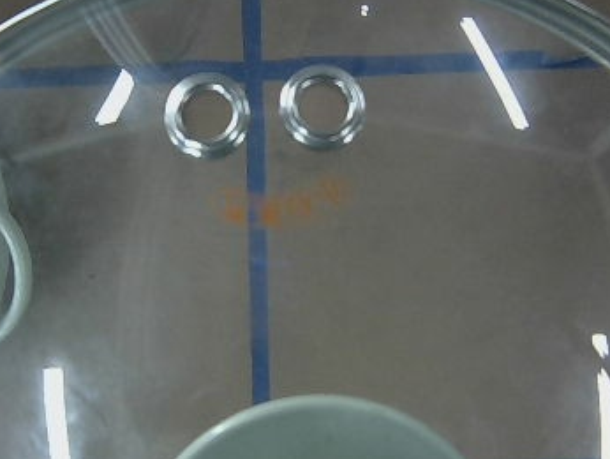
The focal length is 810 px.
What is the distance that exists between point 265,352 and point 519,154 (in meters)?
0.171

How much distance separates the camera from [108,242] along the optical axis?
382 millimetres

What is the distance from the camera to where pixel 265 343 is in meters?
0.448

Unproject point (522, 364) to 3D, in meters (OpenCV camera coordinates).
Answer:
(0.124, 0.077, 0.471)

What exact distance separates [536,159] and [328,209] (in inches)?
4.35

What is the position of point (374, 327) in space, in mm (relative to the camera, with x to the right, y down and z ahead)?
(39, 55, 459)

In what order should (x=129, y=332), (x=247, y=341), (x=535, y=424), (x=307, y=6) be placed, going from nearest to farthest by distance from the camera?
1. (x=307, y=6)
2. (x=129, y=332)
3. (x=247, y=341)
4. (x=535, y=424)

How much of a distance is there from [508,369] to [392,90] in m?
0.178

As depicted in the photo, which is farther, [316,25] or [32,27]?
[316,25]

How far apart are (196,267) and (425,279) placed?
0.127 meters

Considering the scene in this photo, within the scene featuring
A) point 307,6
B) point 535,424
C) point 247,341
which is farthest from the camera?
point 535,424

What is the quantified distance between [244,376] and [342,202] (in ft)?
0.354

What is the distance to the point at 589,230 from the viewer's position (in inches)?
17.78

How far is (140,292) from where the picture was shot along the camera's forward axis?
0.407 meters

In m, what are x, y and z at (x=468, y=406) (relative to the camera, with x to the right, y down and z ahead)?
(0.094, 0.102, 0.474)

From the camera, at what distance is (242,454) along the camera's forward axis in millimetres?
152

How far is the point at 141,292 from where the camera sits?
408mm

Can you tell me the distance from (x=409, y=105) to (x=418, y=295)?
109 millimetres

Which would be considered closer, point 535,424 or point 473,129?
point 473,129

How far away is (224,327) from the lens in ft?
1.426

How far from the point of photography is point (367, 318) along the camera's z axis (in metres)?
0.457

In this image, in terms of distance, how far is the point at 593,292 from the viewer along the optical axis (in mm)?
465

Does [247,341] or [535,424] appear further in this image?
[535,424]
